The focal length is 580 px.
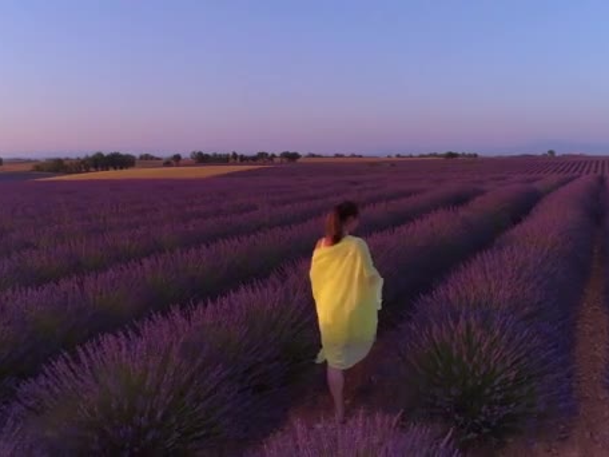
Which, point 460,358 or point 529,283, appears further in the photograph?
point 529,283

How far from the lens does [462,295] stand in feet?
14.3

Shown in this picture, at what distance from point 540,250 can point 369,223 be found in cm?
373

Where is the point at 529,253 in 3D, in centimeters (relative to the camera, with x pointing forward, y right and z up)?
(587, 231, -25)

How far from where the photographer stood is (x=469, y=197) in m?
17.8

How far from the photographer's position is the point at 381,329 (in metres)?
5.28

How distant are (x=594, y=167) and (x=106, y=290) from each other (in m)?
55.1

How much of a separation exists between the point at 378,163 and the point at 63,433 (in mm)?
67162

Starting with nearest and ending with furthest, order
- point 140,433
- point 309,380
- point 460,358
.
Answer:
point 140,433 → point 460,358 → point 309,380

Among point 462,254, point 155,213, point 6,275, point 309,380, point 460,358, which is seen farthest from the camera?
point 155,213

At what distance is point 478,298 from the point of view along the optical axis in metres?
4.27

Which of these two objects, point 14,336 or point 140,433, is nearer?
point 140,433

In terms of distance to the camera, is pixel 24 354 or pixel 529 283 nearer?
pixel 24 354

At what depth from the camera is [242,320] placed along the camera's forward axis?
380cm

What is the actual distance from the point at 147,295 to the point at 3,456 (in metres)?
3.17

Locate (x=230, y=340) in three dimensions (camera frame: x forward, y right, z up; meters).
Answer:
(3.62, -0.46, -0.70)

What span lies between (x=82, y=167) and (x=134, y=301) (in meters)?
79.9

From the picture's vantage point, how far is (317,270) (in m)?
3.46

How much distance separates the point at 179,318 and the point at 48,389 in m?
0.82

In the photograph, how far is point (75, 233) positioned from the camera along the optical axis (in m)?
9.22

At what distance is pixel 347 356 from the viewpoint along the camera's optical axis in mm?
3458

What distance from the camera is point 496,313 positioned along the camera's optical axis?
152 inches

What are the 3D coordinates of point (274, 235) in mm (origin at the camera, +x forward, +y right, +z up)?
(7436, -387, -95)
